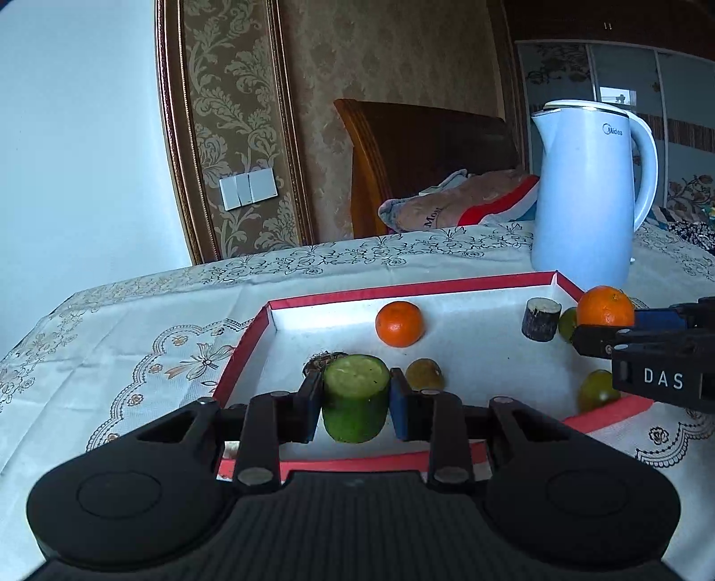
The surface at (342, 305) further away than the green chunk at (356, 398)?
Yes

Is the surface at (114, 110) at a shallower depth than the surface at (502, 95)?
Yes

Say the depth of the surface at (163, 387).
0.278m

